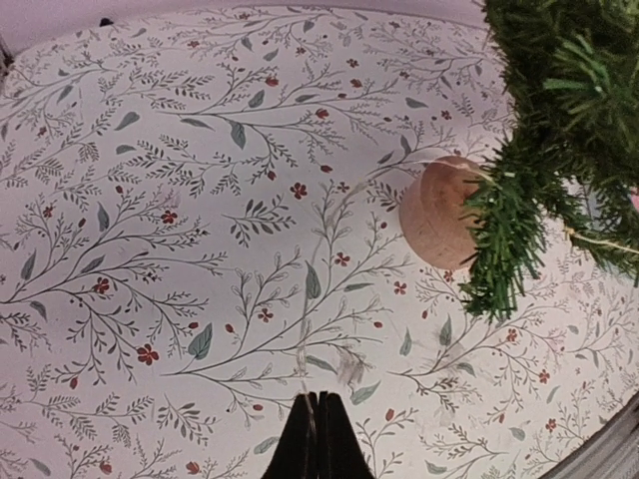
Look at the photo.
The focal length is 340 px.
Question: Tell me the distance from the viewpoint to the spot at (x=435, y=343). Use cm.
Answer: 30.3 cm

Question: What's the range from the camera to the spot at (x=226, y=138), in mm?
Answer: 338 mm

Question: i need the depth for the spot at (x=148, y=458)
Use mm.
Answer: 221 mm

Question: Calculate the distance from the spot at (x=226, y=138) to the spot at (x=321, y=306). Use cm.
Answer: 19.7 cm

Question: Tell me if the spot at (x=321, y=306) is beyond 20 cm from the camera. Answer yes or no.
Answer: Yes

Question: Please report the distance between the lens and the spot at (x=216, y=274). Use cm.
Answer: 28.9 cm

